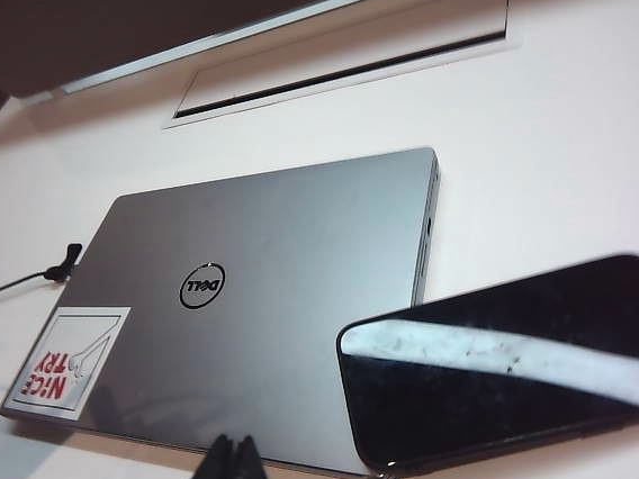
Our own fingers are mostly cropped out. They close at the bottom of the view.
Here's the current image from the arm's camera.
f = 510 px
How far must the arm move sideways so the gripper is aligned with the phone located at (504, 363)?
11.2 cm right
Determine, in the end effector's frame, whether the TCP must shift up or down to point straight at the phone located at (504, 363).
down
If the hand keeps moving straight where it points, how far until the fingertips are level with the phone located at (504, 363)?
12.5 cm
